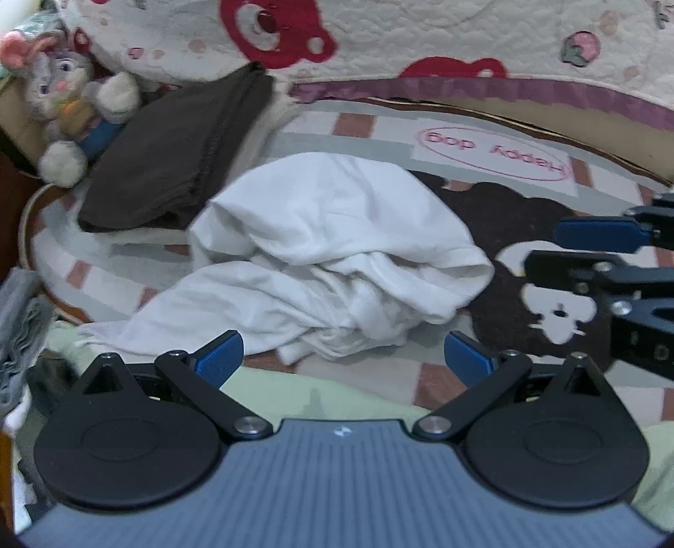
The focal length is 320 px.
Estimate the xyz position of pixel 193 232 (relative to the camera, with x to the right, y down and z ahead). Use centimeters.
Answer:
(-16.2, -3.3, 31.7)

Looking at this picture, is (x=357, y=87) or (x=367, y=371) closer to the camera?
(x=367, y=371)

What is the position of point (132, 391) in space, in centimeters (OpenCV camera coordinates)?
(-5.6, 3.5, 6.5)

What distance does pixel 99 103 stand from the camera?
486mm

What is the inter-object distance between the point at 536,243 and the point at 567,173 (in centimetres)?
17.6

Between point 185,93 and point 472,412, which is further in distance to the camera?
point 185,93

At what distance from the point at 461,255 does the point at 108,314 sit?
0.511 metres

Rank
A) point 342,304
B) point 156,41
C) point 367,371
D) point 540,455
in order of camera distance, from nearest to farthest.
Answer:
point 540,455 < point 342,304 < point 367,371 < point 156,41

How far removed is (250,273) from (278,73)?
420 millimetres

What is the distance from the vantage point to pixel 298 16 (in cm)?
41.3

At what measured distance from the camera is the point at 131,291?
1.339ft

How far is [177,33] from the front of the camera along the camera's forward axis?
0.470 m

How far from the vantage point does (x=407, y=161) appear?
1.493ft

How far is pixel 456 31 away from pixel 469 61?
2.27 inches

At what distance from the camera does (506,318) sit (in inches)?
13.17

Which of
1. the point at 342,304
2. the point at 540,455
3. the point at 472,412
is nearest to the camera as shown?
the point at 540,455

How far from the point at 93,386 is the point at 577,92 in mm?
637

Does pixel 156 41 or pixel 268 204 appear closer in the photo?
pixel 268 204

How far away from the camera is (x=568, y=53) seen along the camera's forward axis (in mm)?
311

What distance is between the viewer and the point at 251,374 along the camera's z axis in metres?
0.323

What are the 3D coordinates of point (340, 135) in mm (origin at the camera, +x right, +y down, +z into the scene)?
(-1, -213, 495)

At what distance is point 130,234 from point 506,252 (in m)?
0.527

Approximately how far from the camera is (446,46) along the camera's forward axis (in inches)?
15.59
